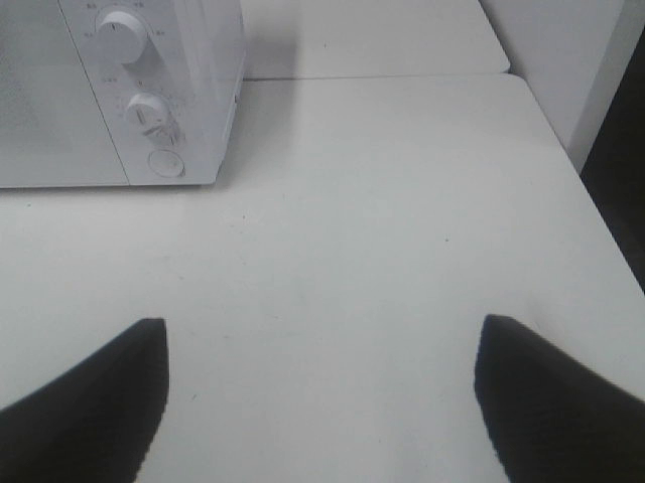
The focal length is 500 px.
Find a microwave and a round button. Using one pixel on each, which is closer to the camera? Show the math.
Microwave: pixel (119, 91), depth ~ 46.1 cm
Round button: pixel (166, 163), depth ~ 51.9 cm
Comparison: 46.1 < 51.9
Closer to the camera: microwave
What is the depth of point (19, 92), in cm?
46.5
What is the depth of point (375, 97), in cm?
68.1
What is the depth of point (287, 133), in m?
0.629
